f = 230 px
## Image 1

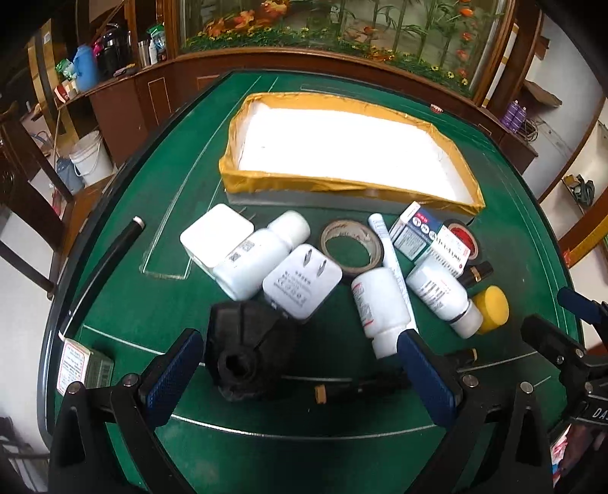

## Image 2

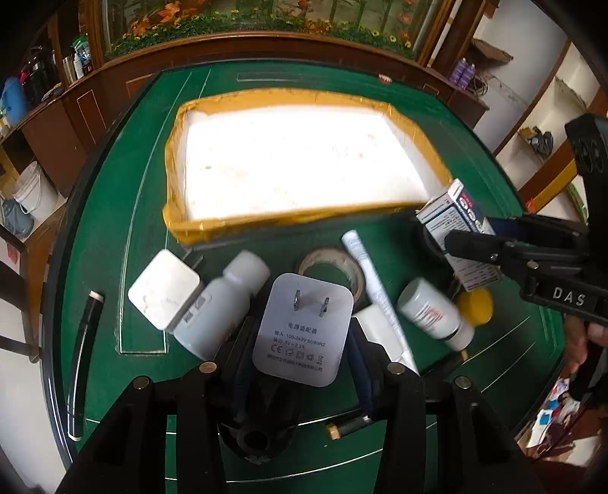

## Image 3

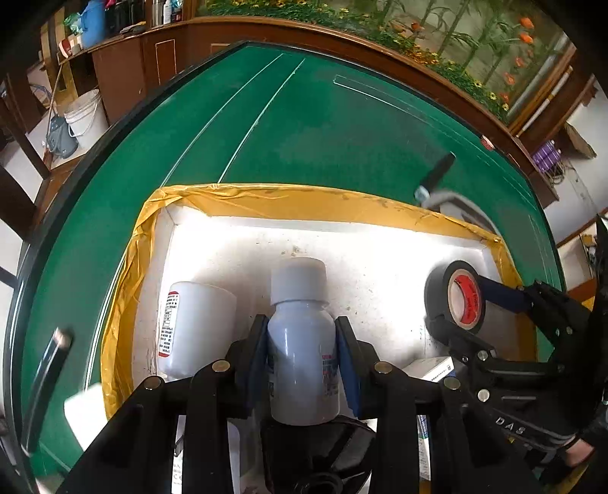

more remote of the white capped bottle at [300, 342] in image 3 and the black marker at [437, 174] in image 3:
the black marker
